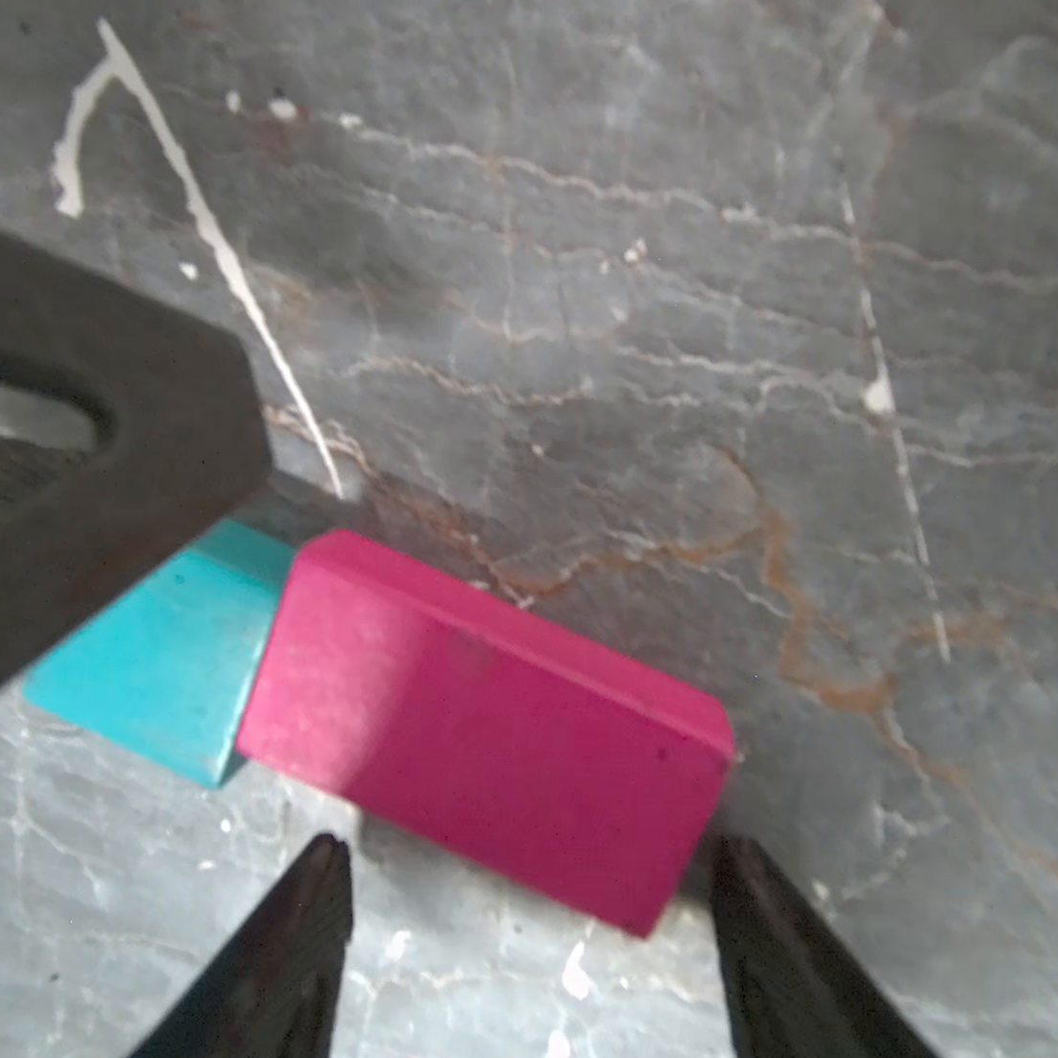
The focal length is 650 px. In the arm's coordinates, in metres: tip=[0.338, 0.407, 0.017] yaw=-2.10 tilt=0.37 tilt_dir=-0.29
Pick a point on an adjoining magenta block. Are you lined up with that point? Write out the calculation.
Adjoining magenta block: at (480, 728)
Spot straight below the gripper: (550, 863)
Offset right in the image ≈ -0.007 m
Offset up in the image ≈ 0.025 m
Image right, in the arm's axes = (cos(yaw), sin(yaw)) = (cos(-2.10), sin(-2.10)) = (-0.505, -0.863)
Image up, in the arm's axes = (-sin(yaw), cos(yaw)) = (0.863, -0.505)
Move = offset right · image right + offset up · image up = -0.007 · (-0.505, -0.863) + 0.025 · (0.863, -0.505) = (0.025, -0.007) m
Goal = tip + move = (0.338, 0.407) + (0.025, -0.007) = (0.363, 0.400) m
Distance to move = √(0.025² + (-0.007)²) = 0.026 m
Lined up (within 0.02 m)? 0.026 ≥ 0.02, so no
